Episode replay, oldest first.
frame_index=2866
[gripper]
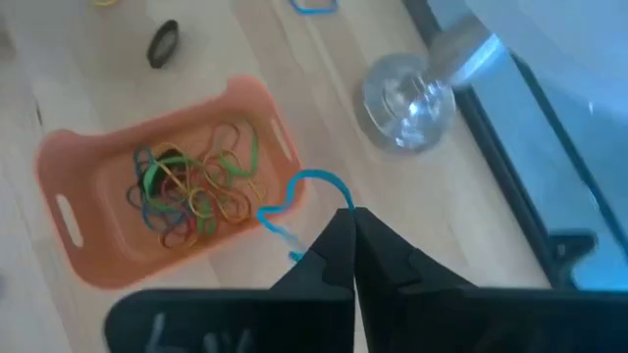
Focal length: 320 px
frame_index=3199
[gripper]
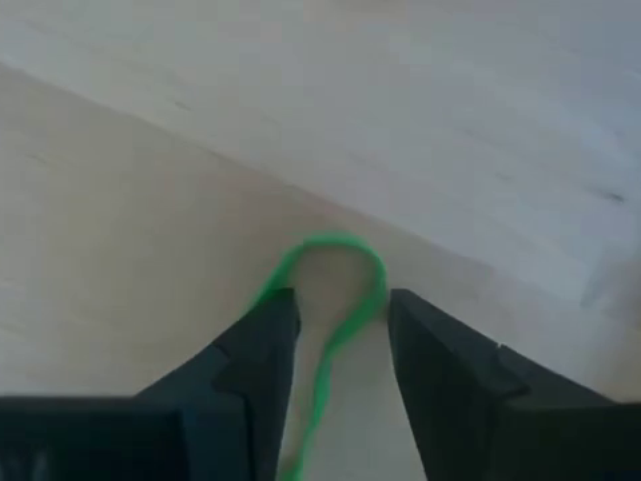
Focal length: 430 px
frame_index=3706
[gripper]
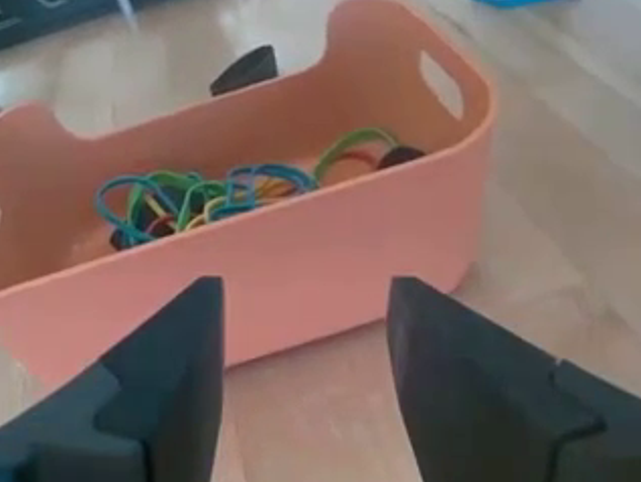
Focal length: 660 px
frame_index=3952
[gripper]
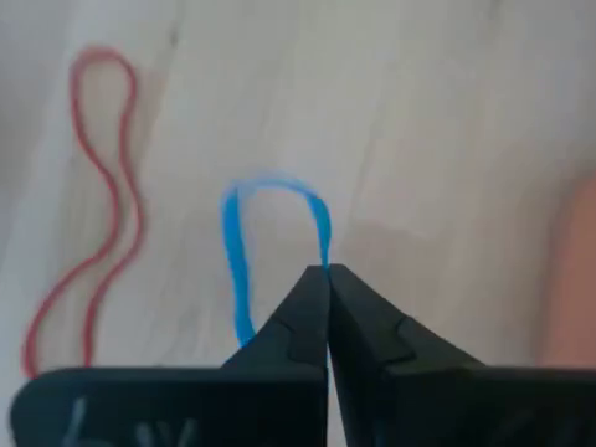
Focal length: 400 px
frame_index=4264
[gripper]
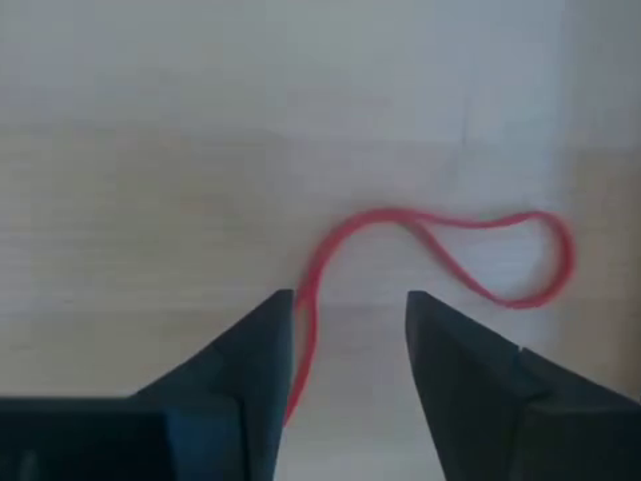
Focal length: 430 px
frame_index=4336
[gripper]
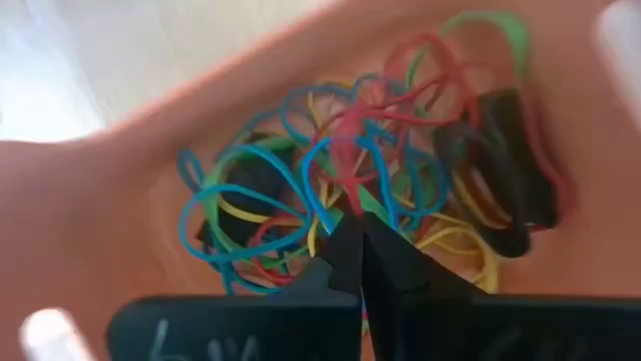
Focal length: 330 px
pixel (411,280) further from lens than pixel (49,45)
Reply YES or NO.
NO
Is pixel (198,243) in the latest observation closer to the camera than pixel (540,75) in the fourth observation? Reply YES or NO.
YES
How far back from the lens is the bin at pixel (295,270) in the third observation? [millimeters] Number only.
225
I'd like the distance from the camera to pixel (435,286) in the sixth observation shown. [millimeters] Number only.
62
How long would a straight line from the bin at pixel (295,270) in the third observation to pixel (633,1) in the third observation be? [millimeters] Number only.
331
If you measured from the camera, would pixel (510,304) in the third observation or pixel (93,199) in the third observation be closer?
pixel (510,304) in the third observation
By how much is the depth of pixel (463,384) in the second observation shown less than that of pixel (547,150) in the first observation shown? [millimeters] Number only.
420
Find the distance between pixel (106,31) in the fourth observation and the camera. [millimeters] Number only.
174
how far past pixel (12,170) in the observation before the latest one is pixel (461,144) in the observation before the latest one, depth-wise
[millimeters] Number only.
25
